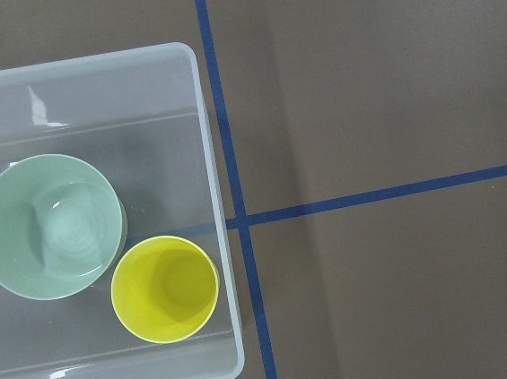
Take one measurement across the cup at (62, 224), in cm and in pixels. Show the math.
Actual size ~ 12.4 cm
Endpoints: (62, 155), (62, 297)
Size in pixels = 297 - 155 = 142 px
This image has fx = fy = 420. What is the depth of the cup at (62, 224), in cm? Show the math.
Distance = focal length * actual size / size in pixels = 420 * 12.4 / 142 = 36.7 cm
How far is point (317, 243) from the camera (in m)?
0.392
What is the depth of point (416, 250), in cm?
39.4
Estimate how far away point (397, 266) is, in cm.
39.2
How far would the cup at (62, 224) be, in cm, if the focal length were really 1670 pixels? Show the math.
Distance = focal length * actual size / size in pixels = 1670 * 12.4 / 142 = 145.8 cm
